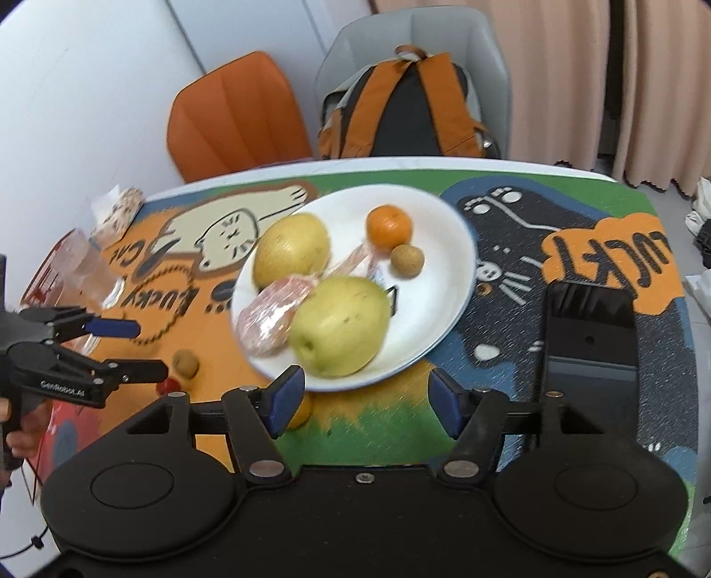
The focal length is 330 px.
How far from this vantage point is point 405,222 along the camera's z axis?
279 millimetres

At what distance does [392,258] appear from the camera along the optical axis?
0.892ft

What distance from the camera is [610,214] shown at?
0.864 feet

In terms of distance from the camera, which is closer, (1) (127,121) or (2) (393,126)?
(2) (393,126)

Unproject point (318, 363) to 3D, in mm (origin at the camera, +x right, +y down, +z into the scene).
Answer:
(-29, 44, 204)

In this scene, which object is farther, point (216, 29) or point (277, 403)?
point (216, 29)

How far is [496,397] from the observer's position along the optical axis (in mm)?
89

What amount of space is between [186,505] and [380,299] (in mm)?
189

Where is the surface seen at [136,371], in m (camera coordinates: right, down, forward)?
(-0.171, 0.058, 0.201)

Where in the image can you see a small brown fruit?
[406,262]

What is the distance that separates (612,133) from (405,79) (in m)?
1.22

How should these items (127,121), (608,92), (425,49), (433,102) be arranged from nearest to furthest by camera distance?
(433,102) < (425,49) < (127,121) < (608,92)

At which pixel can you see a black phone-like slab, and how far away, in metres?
(588,329), 0.200 metres

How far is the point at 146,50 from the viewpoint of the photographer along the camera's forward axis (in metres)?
0.71

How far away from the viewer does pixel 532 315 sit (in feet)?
0.77

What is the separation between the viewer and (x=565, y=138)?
1.18 m

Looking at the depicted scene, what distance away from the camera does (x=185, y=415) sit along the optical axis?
7.4 centimetres

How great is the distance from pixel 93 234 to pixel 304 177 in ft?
1.71

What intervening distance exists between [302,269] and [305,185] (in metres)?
0.21

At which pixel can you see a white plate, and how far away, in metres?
(444, 266), 0.259 metres
